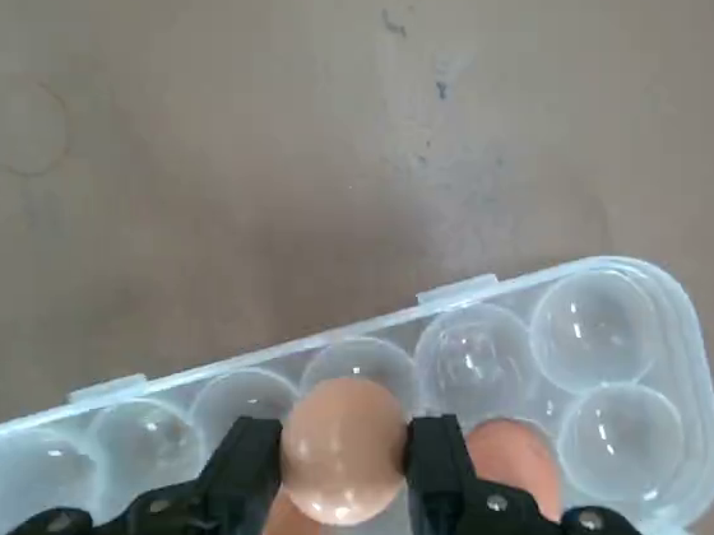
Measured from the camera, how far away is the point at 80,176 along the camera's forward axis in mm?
230

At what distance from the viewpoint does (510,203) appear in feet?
0.704

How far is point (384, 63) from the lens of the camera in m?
0.215

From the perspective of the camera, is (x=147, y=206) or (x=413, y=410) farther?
(x=147, y=206)

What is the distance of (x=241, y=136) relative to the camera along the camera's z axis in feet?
0.730

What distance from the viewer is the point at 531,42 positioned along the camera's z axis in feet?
0.688

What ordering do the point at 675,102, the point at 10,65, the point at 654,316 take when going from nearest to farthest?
the point at 654,316
the point at 675,102
the point at 10,65

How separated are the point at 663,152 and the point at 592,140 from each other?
0.103 feet

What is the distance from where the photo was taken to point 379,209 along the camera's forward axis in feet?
0.720

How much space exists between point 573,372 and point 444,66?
0.461 ft

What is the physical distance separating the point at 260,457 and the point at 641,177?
0.193m

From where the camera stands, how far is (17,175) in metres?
0.232

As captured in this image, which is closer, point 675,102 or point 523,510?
point 523,510

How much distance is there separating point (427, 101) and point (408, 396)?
0.127m

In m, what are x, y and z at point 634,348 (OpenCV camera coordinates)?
(0.111, 0.032, 0.191)

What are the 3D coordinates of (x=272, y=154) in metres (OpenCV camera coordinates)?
(-0.037, -0.050, 0.222)

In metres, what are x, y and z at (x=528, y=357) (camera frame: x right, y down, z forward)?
(0.070, 0.037, 0.196)

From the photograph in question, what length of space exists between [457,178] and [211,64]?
119mm

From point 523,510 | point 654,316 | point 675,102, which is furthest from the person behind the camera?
point 675,102

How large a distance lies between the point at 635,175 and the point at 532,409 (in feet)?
0.364

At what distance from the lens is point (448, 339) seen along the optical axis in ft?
0.646

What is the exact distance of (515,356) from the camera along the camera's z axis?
0.197 meters

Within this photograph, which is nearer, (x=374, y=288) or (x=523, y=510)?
(x=523, y=510)
